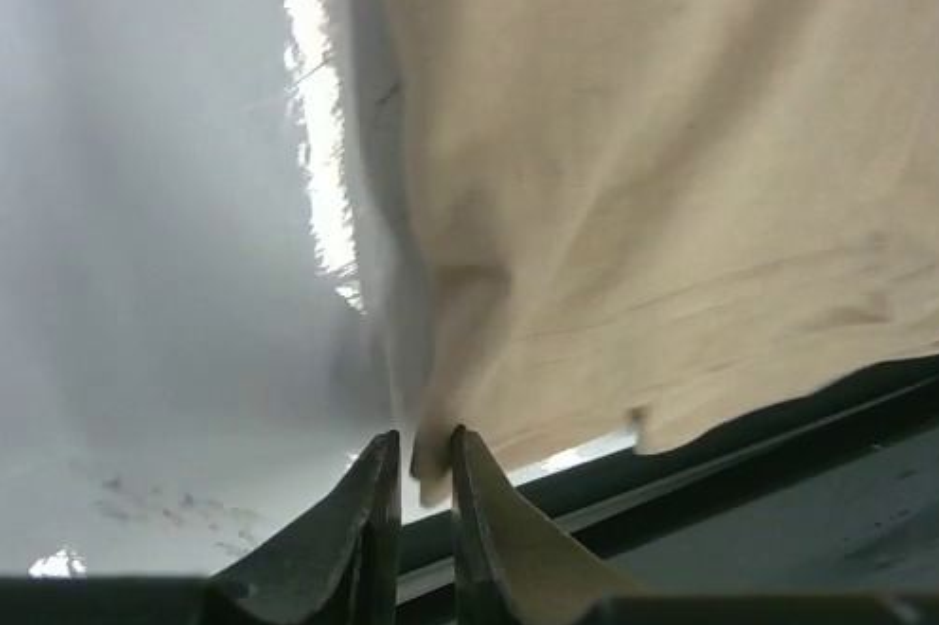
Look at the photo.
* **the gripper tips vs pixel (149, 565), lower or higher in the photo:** higher
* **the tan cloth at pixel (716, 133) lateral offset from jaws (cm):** right by 6.0
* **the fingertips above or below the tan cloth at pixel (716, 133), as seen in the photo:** below
